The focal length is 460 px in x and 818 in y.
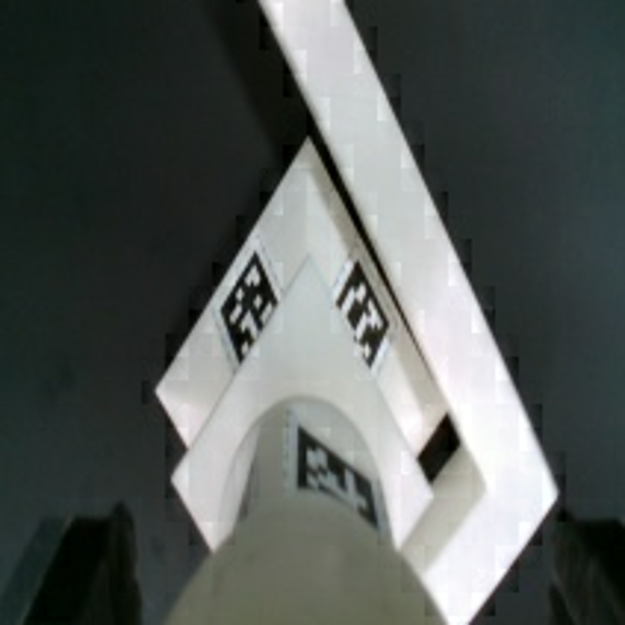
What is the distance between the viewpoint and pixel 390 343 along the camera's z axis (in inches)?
7.01

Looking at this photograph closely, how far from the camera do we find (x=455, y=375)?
17.0 cm

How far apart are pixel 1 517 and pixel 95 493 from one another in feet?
0.14

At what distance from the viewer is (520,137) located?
192mm

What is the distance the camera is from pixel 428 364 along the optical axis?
0.566 feet

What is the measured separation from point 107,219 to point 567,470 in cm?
20.5

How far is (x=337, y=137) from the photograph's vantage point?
0.16 m

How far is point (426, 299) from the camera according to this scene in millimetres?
167

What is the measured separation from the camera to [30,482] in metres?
0.20

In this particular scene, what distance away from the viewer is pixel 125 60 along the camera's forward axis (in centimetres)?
18.5

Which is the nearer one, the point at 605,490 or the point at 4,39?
the point at 4,39

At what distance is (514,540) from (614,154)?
10.0 cm

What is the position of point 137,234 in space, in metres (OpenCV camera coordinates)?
(-0.072, -0.018, 0.192)

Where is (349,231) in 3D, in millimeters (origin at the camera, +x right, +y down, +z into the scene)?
(14, -17, 177)

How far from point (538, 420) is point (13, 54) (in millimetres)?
233

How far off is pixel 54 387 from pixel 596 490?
0.773 feet

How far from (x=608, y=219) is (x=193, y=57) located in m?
0.18

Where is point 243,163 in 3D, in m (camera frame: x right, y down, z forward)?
(-0.028, -0.034, 0.190)

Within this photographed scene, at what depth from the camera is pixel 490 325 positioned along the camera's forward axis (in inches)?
7.83

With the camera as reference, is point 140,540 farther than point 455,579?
Yes
